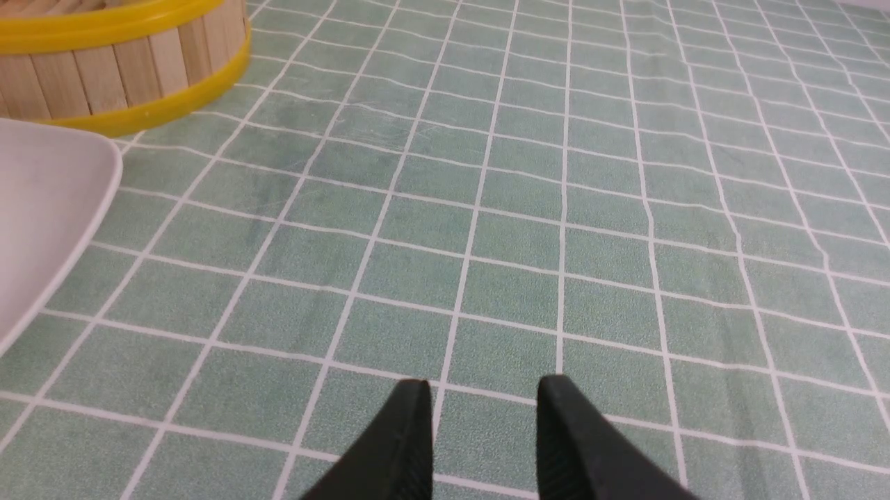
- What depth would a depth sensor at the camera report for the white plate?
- About 0.298 metres.
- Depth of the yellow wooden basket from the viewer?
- About 0.329 metres.
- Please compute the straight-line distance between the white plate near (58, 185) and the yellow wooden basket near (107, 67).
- About 0.072 metres.
